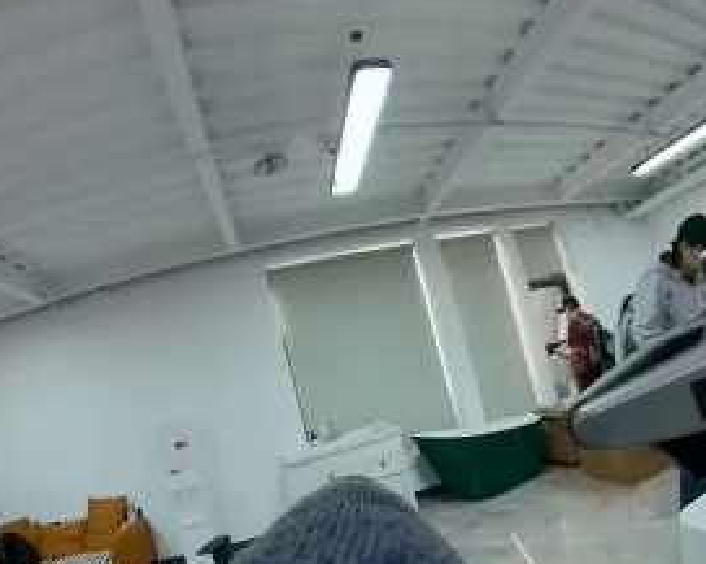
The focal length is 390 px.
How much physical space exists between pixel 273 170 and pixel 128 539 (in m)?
2.96

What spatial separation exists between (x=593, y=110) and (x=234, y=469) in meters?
4.30

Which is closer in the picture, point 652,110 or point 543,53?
point 543,53

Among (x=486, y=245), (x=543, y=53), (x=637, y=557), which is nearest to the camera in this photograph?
(x=637, y=557)

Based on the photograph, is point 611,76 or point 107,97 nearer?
point 107,97

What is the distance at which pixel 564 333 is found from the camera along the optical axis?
13.222 ft

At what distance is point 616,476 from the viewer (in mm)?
2312

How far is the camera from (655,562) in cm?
126.5

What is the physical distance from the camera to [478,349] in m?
3.86

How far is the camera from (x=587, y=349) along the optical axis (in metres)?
3.54

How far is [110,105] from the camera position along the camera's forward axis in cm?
183.5

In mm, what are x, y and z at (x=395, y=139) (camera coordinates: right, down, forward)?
(309, -1060, 2927)

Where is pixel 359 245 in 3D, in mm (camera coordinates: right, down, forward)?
(63, -365, 3974)

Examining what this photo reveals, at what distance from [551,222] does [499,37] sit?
110.62 inches

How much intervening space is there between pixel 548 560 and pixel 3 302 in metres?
4.80

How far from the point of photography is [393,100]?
2.52 metres

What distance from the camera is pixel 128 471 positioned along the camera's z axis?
290.4 centimetres

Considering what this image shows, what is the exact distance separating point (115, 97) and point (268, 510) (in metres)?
3.21

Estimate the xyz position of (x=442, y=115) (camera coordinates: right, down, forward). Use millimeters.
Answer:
(620, -1196, 2777)

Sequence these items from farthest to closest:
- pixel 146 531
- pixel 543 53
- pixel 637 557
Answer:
pixel 146 531, pixel 543 53, pixel 637 557

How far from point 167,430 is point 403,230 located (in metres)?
2.94

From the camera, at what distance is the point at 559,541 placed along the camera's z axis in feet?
5.84

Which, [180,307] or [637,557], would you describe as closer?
[637,557]
